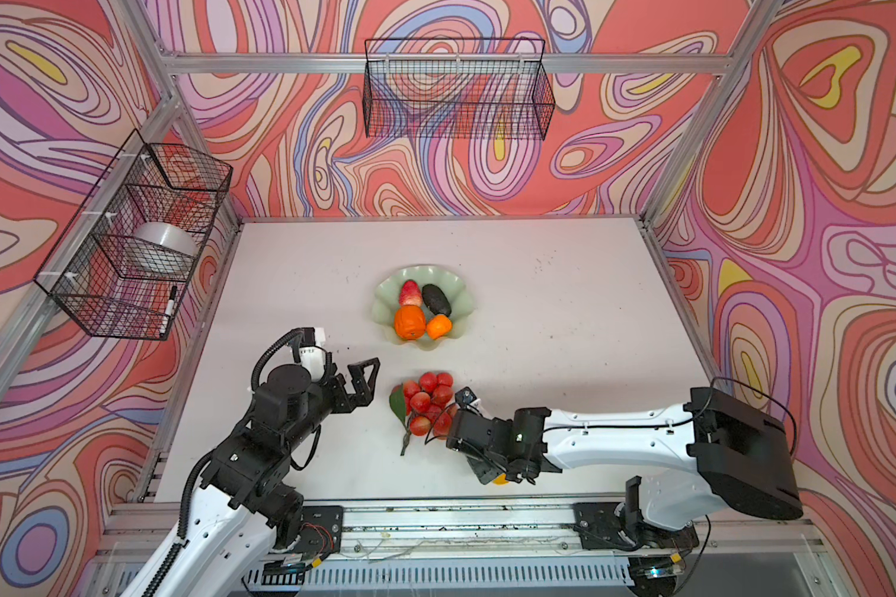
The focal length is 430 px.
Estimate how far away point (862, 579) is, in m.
0.67
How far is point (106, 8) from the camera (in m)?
0.78
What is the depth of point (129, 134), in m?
0.79
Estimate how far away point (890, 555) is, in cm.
63.0
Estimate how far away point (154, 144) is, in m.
0.83
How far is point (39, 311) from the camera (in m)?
0.60
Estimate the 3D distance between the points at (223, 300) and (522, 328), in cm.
73.0
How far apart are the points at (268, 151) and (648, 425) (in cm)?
100.8
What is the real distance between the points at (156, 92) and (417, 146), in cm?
59.0
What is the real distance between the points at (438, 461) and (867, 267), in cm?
75.6
